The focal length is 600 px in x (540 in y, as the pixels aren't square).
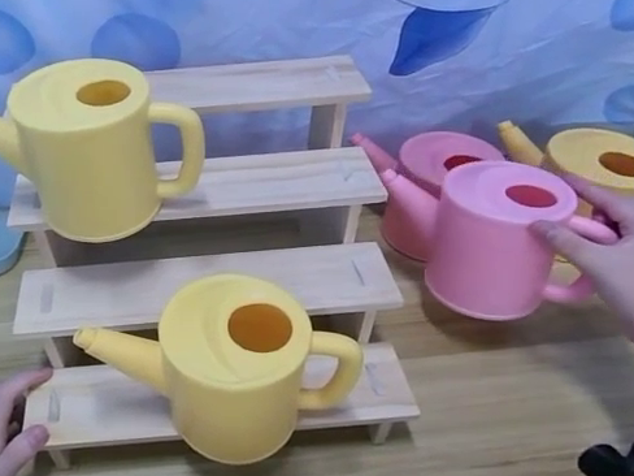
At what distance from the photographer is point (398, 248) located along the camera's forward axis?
0.674 meters

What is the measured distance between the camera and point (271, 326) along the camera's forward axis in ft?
1.281

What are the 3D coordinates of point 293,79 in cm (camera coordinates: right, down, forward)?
(-1.8, -14.5, 49.8)

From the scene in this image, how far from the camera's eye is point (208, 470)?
1.615 feet

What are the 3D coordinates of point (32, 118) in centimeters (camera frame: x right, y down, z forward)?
(-17.8, -8.3, 34.9)

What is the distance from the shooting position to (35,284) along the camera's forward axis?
1.495ft

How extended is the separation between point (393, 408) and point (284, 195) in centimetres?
19.4

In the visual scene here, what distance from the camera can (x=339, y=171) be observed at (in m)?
0.507

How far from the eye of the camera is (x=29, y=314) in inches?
17.35

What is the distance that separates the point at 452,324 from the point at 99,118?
0.397 metres

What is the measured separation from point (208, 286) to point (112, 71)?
17.2 cm

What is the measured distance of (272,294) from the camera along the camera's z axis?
1.318ft

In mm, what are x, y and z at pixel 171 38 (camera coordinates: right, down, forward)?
(-132, -207, 536)

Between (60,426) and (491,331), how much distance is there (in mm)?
393

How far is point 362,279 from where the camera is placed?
507 mm

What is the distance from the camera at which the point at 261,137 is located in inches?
26.81

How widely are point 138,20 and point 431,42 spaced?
29.0 centimetres
